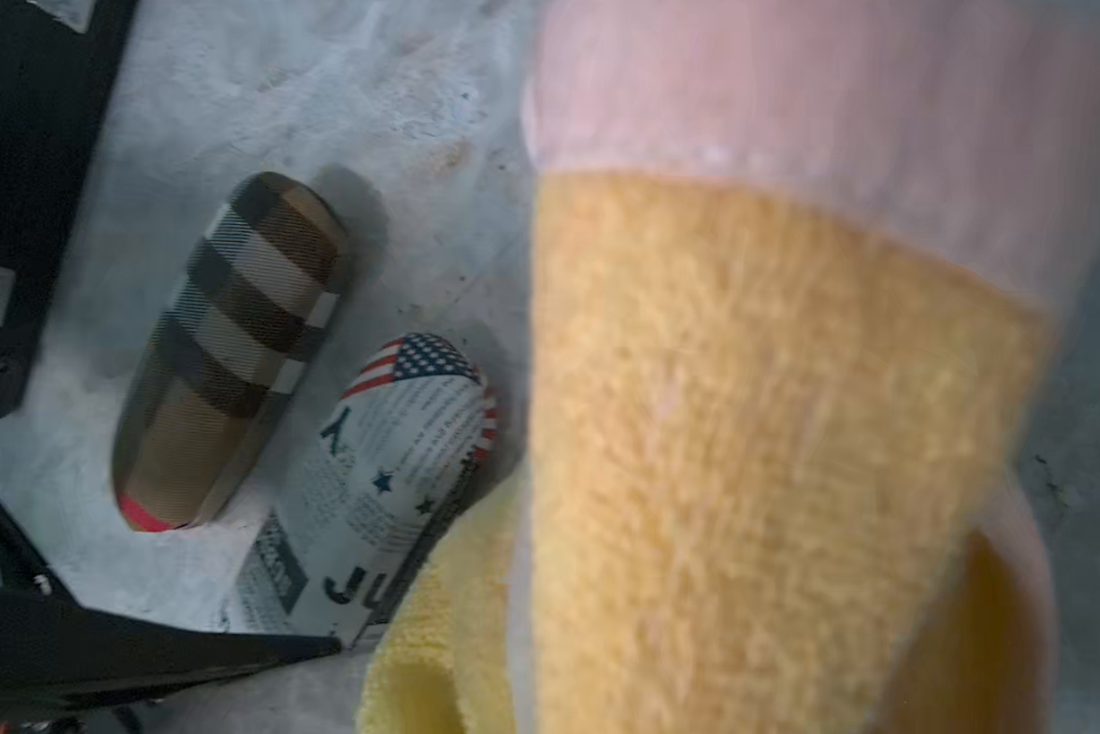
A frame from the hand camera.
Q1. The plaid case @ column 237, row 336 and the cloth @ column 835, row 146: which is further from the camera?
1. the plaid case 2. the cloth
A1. 1

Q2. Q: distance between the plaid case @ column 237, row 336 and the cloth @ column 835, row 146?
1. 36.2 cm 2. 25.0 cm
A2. 2

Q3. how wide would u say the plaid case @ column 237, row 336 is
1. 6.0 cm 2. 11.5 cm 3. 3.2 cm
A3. 1

